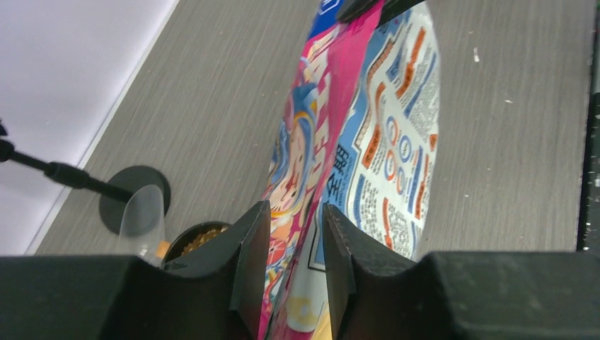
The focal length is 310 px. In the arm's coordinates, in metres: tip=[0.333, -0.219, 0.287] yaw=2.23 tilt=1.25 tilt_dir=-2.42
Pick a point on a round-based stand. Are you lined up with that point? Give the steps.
Round-based stand: at (138, 176)
Going straight down, the gripper lands at: (333, 259)
Offset right in the picture ≈ -0.291 m
Offset up in the picture ≈ 0.123 m
Picture right, in the arm's axes = (cos(yaw), sin(yaw)) = (cos(2.23), sin(2.23)) = (-0.612, 0.790)
Picture up, in the arm's axes = (-sin(yaw), cos(yaw)) = (-0.790, -0.612)
Move = offset right × picture right + offset up × picture up = -0.291 × (-0.612, 0.790) + 0.123 × (-0.790, -0.612) = (0.081, -0.305) m
Target = tip + move = (0.333, -0.219) + (0.081, -0.305) = (0.414, -0.524) m
Length of the move = √(0.081² + (-0.305)²) = 0.316 m
Lined up (within 0.02 m)? 0.316 ≥ 0.02, so no
